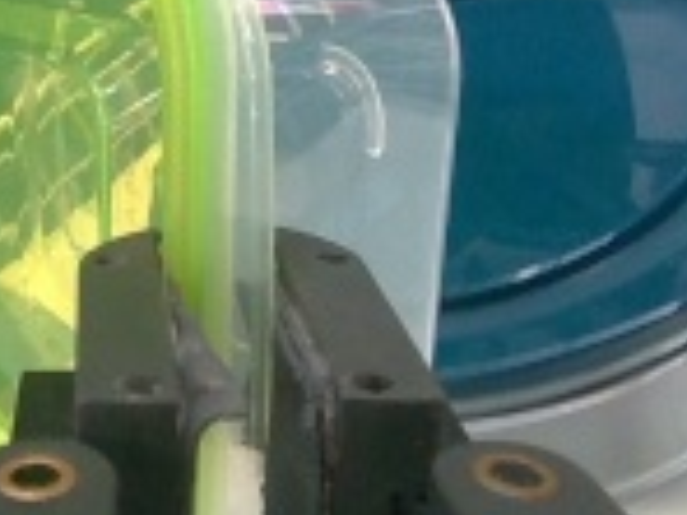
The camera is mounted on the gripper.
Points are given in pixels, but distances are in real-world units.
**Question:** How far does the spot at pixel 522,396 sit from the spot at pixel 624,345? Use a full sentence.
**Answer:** distance from the spot at pixel 624,345 to the spot at pixel 522,396 is roughly 0.8 in

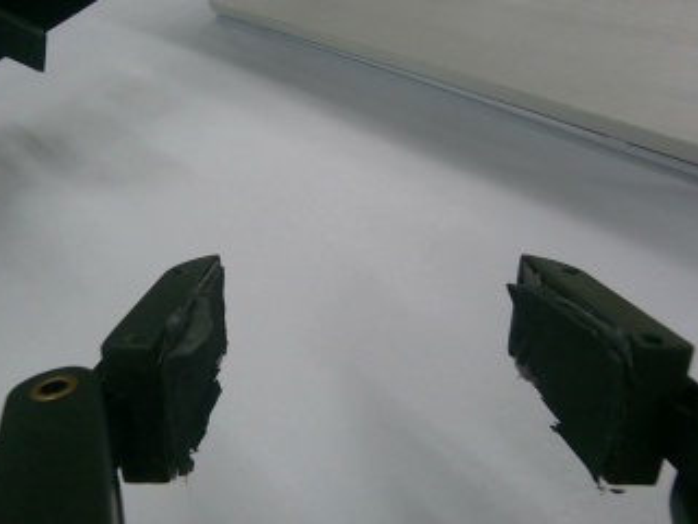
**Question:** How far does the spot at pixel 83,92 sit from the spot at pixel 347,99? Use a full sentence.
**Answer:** distance from the spot at pixel 347,99 to the spot at pixel 83,92 is roughly 9.2 in

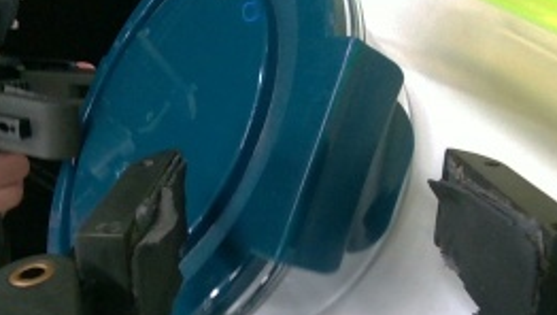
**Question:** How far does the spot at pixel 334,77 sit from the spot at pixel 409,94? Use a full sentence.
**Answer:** distance from the spot at pixel 409,94 to the spot at pixel 334,77 is roughly 3.6 in

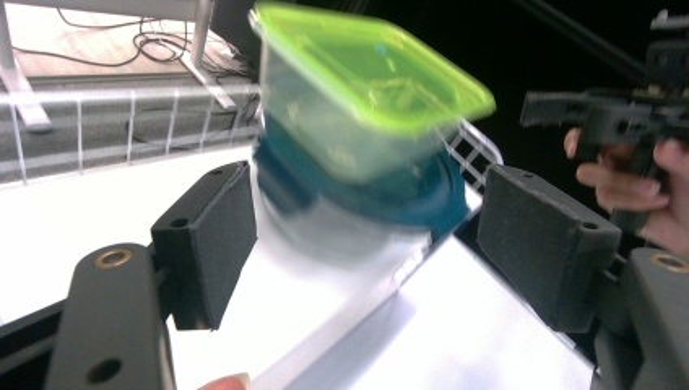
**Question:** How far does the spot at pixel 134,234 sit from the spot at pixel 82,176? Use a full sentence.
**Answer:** distance from the spot at pixel 82,176 to the spot at pixel 134,234 is roughly 4.2 in

